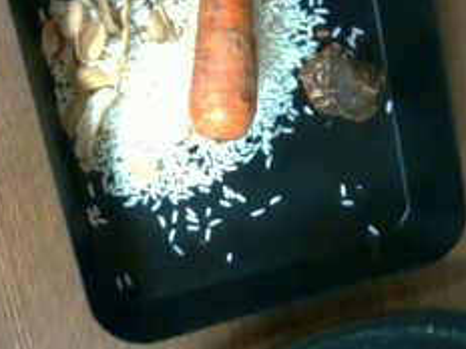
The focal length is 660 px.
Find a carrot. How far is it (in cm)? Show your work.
Location: (223, 77)
Edges: (201, 4), (252, 4)
Apparent size = 252 − 201 = 51 px
Actual size ≈ 2.2 cm
Distance = focal length × actual size / apparent size = 660 × 2.2 / 51 = 28.5 cm
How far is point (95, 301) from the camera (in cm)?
31.1
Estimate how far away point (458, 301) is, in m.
0.371
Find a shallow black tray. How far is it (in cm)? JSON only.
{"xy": [304, 249], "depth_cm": 34.3}
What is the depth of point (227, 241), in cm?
33.3
